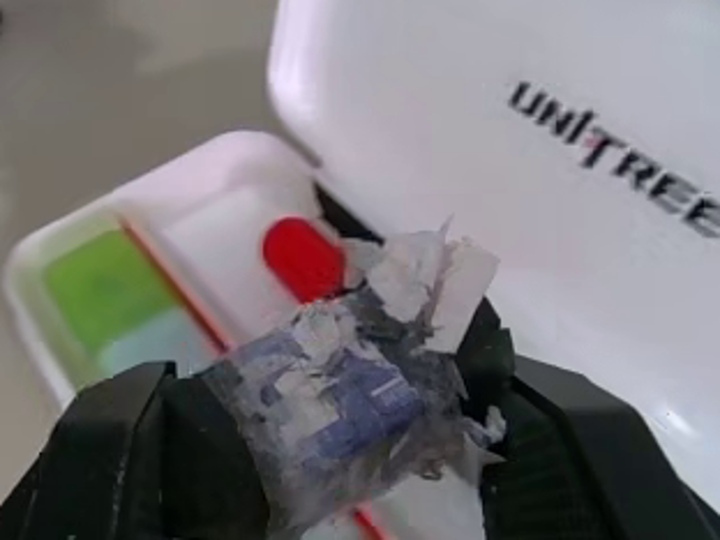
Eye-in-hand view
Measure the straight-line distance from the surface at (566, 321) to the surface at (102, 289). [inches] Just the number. 4.4
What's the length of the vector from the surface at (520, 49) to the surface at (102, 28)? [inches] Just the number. 7.8
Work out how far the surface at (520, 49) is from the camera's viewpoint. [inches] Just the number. 7.6
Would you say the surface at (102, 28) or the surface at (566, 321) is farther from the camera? surface at (102, 28)
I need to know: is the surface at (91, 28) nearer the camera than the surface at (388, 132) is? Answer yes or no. no
